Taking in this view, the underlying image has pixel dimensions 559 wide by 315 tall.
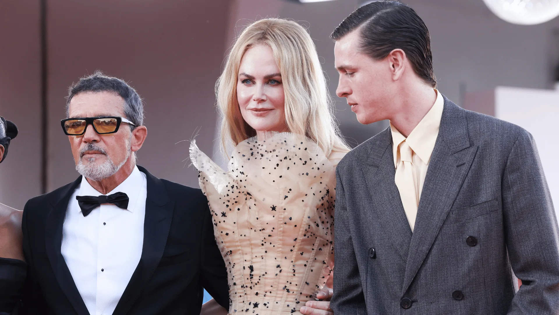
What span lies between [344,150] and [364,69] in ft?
3.23

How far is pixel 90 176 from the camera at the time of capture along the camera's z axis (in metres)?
4.66

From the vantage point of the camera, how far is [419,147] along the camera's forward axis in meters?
3.70

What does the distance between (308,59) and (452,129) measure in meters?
1.44

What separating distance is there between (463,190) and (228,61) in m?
1.94

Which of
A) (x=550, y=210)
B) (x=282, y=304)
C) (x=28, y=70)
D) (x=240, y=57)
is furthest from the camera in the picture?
(x=28, y=70)

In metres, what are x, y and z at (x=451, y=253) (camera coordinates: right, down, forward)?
(0.55, 0.30, 3.43)

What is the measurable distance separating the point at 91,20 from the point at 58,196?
12.2 ft

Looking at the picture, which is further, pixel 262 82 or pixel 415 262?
pixel 262 82

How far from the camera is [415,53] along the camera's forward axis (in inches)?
148

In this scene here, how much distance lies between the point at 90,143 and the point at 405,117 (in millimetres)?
1514

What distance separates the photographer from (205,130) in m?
8.90

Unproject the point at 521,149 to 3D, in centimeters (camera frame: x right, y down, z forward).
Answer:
(75, -3, 334)

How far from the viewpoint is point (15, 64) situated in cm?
775

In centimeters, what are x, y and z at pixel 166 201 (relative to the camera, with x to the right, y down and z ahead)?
(-49, 19, 470)

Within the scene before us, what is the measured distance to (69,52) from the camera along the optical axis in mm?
8117

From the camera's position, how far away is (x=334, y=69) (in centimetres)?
980

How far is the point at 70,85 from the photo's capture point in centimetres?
808

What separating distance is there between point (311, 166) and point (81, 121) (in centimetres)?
102

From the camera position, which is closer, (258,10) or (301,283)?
(301,283)

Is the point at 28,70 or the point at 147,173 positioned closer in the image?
the point at 147,173

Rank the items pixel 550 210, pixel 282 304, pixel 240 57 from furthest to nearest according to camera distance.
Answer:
1. pixel 240 57
2. pixel 282 304
3. pixel 550 210

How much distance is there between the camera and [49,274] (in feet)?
14.3
